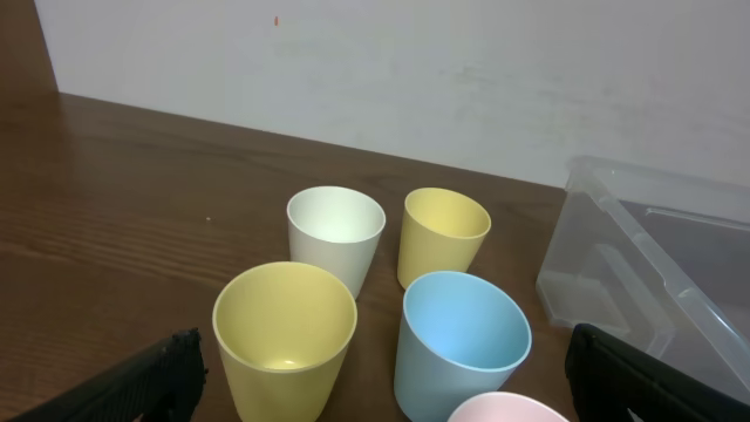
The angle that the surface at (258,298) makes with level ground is 81°.
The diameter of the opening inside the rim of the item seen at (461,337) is 7.1 centimetres.
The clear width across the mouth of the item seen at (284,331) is 7.3 centimetres.
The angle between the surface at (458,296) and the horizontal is 81°.
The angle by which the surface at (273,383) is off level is 84°.
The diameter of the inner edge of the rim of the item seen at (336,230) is 7.3 centimetres.
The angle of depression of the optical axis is 32°.
